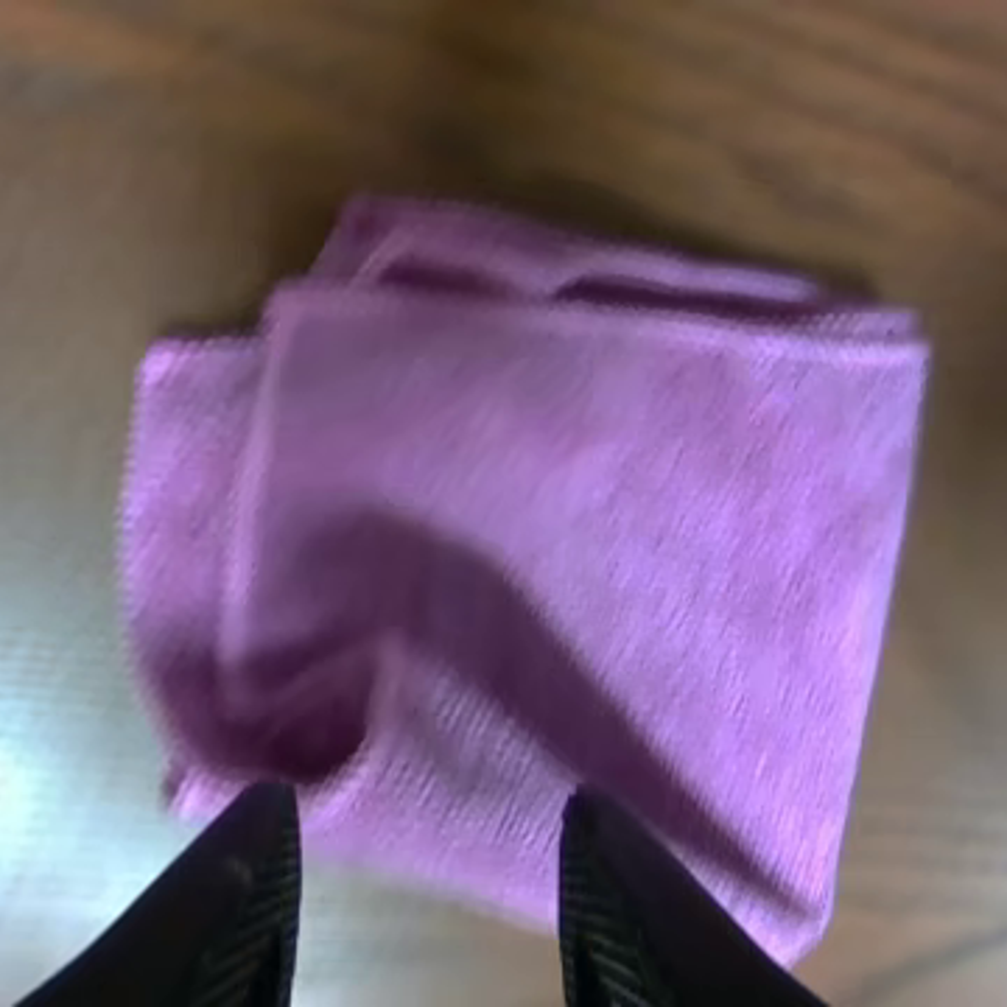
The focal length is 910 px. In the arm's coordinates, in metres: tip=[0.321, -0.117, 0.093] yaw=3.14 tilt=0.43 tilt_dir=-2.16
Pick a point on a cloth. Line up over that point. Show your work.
Cloth: pixel (583, 532)
Going straight down, the gripper lands at: (305, 630)
Offset right in the image ≈ 0.060 m
Offset up in the image ≈ 0.018 m
Image right, in the arm's axes = (cos(yaw), sin(yaw)) = (cos(3.14), sin(3.14)) = (-1.000, 0.002)
Image up, in the arm's axes = (-sin(yaw), cos(yaw)) = (-0.002, -1.000)
Move = offset right × image right + offset up × image up = 0.060 × (-1.000, 0.002) + 0.018 × (-0.002, -1.000) = (-0.060, -0.018) m
New position = tip + move = (0.321, -0.117) + (-0.060, -0.018) = (0.261, -0.135) m
Length of the move = √((-0.060)² + (-0.018)²) = 0.063 m
Lined up already (within 0.02 m)? 0.063 ≥ 0.02, so no
